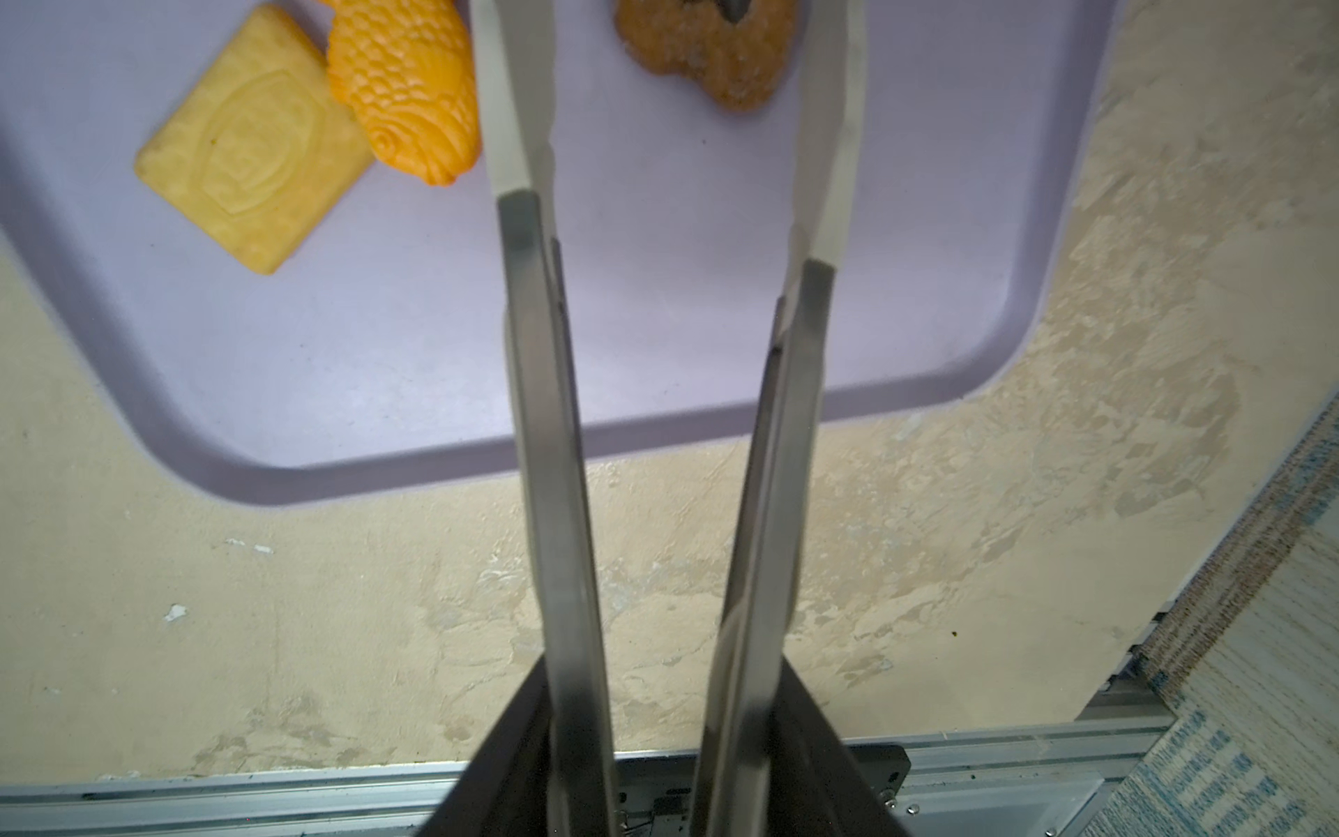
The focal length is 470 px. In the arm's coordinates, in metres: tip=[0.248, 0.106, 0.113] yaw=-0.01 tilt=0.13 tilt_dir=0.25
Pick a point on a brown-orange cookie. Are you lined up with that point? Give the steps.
Brown-orange cookie: at (681, 39)
Where the gripper would land: (634, 444)
Offset right in the picture: about 0.015 m
Offset up in the picture: about 0.118 m
Picture right, in the arm's axes = (cos(yaw), sin(yaw)) = (cos(-0.01), sin(-0.01)) = (1.000, -0.010)
Picture up, in the arm's axes = (-sin(yaw), cos(yaw)) = (0.010, 1.000)
Move = offset right * picture right + offset up * picture up = 0.015 * (1.000, -0.010) + 0.118 * (0.010, 1.000) = (0.016, 0.118) m
Goal = tip + move = (0.248, 0.106) + (0.016, 0.118) = (0.264, 0.224) m
Distance to move = sqrt(0.016^2 + 0.118^2) = 0.119 m
Lined up (within 0.02 m)? 0.119 >= 0.02, so no
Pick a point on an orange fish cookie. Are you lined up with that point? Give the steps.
Orange fish cookie: at (402, 59)
Where the gripper would land: (634, 444)
Offset right in the picture: about -0.056 m
Offset up in the picture: about 0.111 m
Picture right, in the arm's axes = (cos(yaw), sin(yaw)) = (cos(-0.01), sin(-0.01)) = (1.000, -0.010)
Picture up, in the arm's axes = (-sin(yaw), cos(yaw)) = (0.010, 1.000)
Move = offset right * picture right + offset up * picture up = -0.056 * (1.000, -0.010) + 0.111 * (0.010, 1.000) = (-0.055, 0.112) m
Goal = tip + move = (0.248, 0.106) + (-0.055, 0.112) = (0.193, 0.218) m
Distance to move = sqrt((-0.055)^2 + 0.112^2) = 0.125 m
Lined up (within 0.02 m)? 0.125 >= 0.02, so no
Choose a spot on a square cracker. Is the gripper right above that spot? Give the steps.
Square cracker: at (258, 152)
Where the gripper would land: (634, 444)
Offset right in the picture: about -0.101 m
Offset up in the picture: about 0.092 m
Picture right, in the arm's axes = (cos(yaw), sin(yaw)) = (cos(-0.01), sin(-0.01)) = (1.000, -0.010)
Picture up, in the arm's axes = (-sin(yaw), cos(yaw)) = (0.010, 1.000)
Move = offset right * picture right + offset up * picture up = -0.101 * (1.000, -0.010) + 0.092 * (0.010, 1.000) = (-0.100, 0.093) m
Goal = tip + move = (0.248, 0.106) + (-0.100, 0.093) = (0.148, 0.199) m
Distance to move = sqrt((-0.100)^2 + 0.093^2) = 0.137 m
Lined up (within 0.02 m)? 0.137 >= 0.02, so no
